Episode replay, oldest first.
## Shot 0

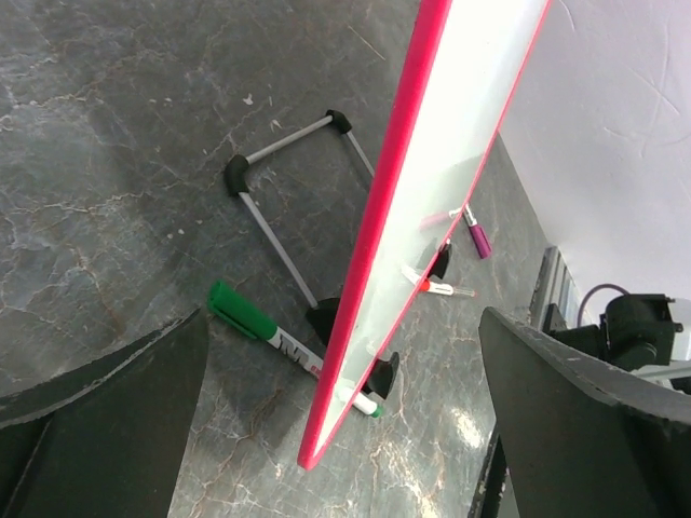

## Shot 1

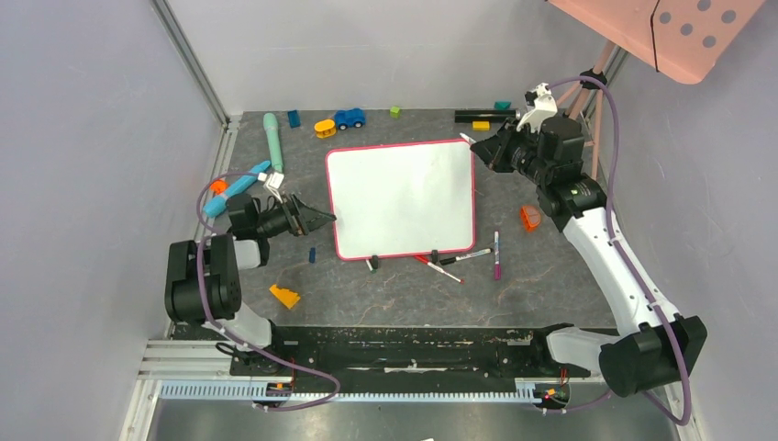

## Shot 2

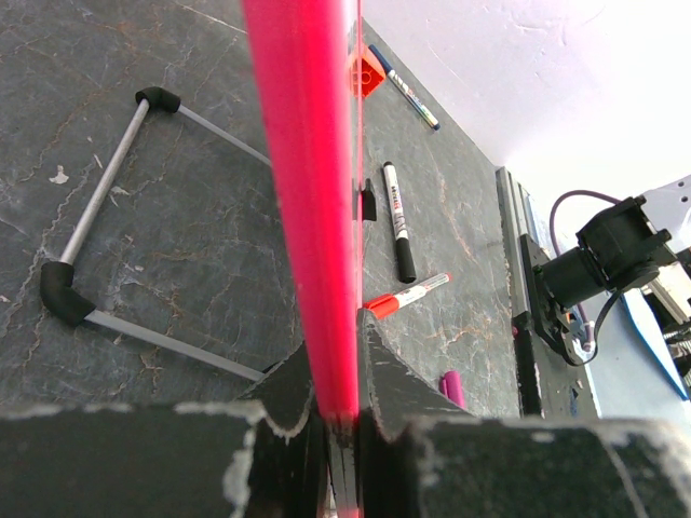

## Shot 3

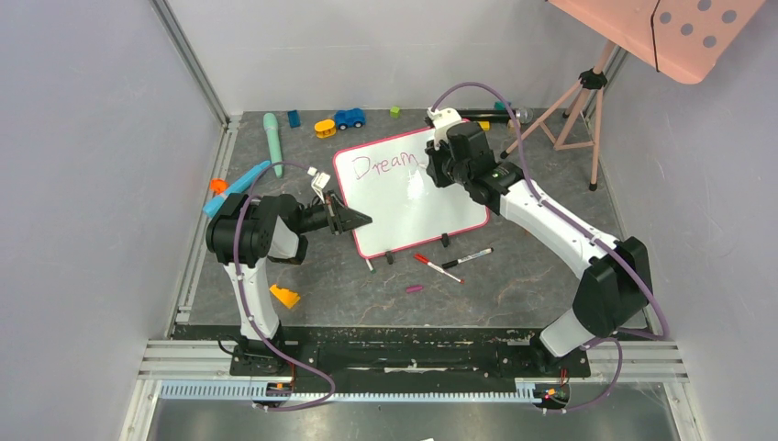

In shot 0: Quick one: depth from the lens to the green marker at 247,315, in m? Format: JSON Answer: {"estimate_m": 0.244}
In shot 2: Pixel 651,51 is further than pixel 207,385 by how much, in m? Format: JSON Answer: {"estimate_m": 0.467}
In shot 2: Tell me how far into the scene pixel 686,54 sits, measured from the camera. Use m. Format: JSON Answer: {"estimate_m": 0.665}
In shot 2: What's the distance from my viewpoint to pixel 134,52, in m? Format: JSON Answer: {"estimate_m": 0.282}
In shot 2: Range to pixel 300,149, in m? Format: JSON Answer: {"estimate_m": 0.050}
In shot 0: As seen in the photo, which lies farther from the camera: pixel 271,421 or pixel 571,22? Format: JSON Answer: {"estimate": "pixel 571,22"}
